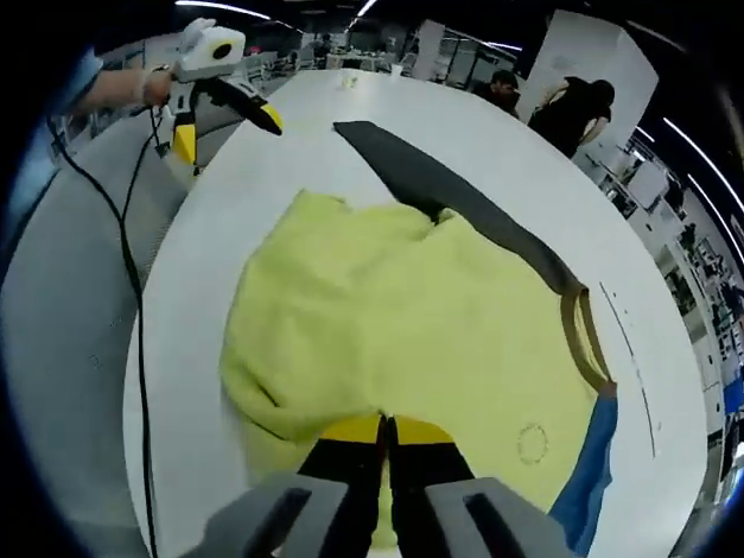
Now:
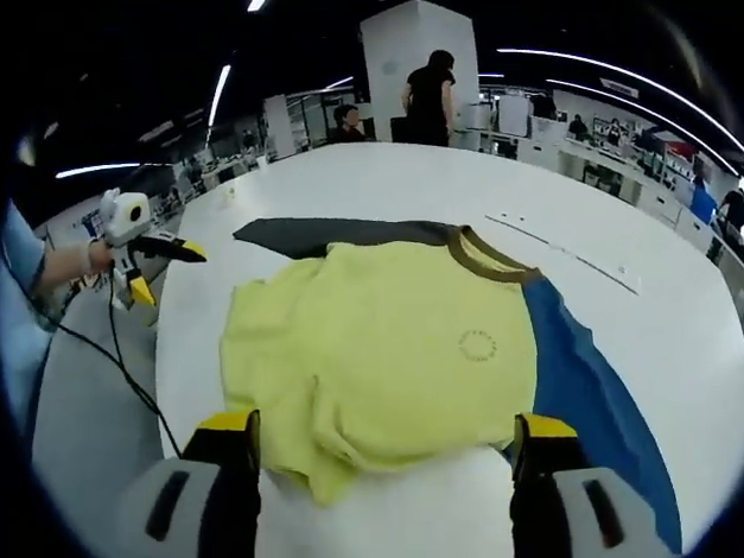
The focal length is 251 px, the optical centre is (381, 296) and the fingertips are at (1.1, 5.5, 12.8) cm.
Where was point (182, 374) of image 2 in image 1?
[187, 270]
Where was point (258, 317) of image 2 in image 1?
[316, 253]
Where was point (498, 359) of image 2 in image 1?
[540, 467]
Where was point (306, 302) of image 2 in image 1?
[388, 273]
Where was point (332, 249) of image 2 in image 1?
[449, 220]
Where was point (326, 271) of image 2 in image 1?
[431, 245]
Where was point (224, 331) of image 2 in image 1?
[263, 243]
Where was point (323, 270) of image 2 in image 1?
[428, 240]
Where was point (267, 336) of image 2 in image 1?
[317, 289]
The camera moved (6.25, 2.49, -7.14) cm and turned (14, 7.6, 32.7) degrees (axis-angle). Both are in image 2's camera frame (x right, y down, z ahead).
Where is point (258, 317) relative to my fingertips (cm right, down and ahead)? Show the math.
Match in image 1: (316, 253)
Lens distortion: small
With the camera's turn undone = (316, 253) rotated by (-14, -7.6, -32.7) degrees = (284, 365)
Parallax in y = 365 - 317 = 48 px
Pixels from centre = 365 - 296 = 69 px
Depth = (focal length · move down - pixels from centre · move ahead) / parallax = (251 · 2.49 - 69 · (-7.14)) / 48 = (624.99 - (-492.66)) / 48 = 1117.65 / 48 = 23.3 cm
Right of the camera ≈ -12.6 cm
Down from the camera ≈ 2.2 cm
Offset = (right, down, depth) - fingertips = (-12.6, 2.2, 23.3) - (1.1, 5.5, 12.8) = (-13.7, -3.3, 10.5) cm
Is that point where the fingertips would close? no
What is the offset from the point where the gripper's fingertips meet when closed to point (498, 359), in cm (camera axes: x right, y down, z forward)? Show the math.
Match in image 1: (540, 467)
Lens distortion: too large to triangulate
Depth ≈ 18.7 cm
Right of the camera ≈ 9.7 cm
Down from the camera ≈ 5.2 cm
Offset = (right, down, depth) - fingertips = (9.7, 5.2, 18.7) - (1.1, 5.5, 12.8) = (8.6, -0.3, 5.9) cm
Is that point where the fingertips would close? no
